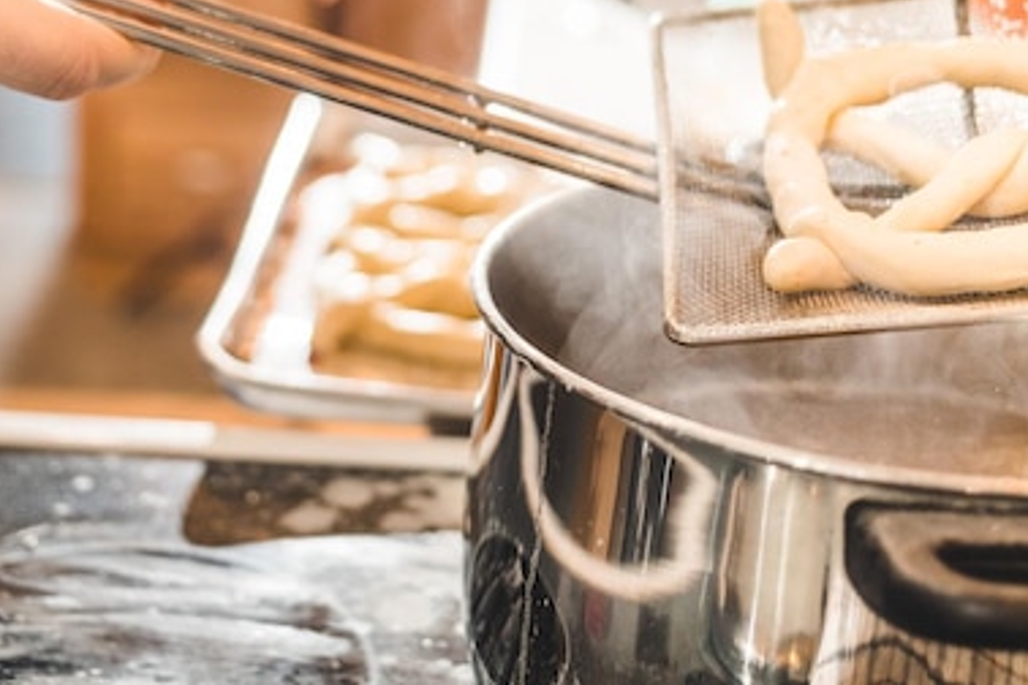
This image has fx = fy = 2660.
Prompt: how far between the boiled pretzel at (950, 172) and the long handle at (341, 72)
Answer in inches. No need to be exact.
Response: Between the boiled pretzel at (950, 172) and the long handle at (341, 72), the distance is 7 inches.

